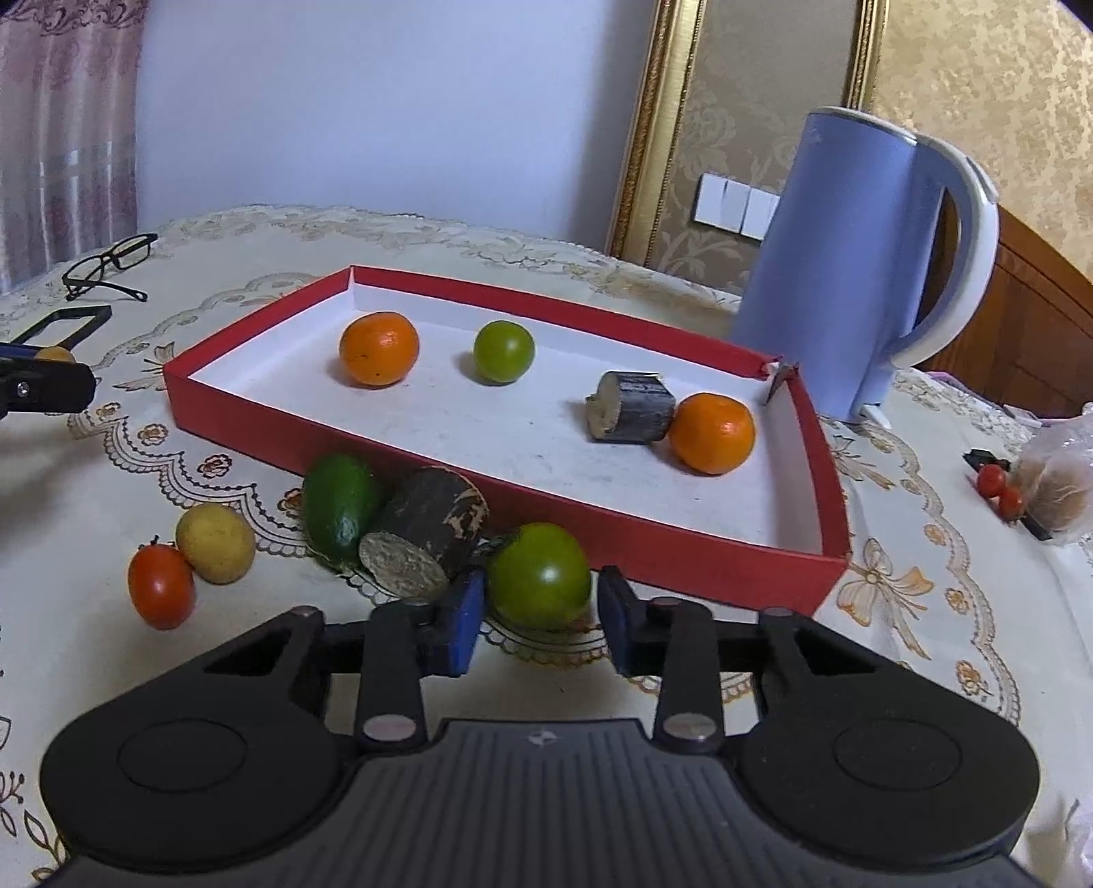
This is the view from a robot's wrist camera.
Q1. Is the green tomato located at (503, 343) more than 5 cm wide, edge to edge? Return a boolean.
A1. False

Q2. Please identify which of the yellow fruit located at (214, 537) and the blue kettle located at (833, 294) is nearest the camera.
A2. yellow fruit

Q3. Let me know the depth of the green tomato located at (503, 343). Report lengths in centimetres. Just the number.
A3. 27.4

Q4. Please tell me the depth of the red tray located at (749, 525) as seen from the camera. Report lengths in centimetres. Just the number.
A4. 22.2

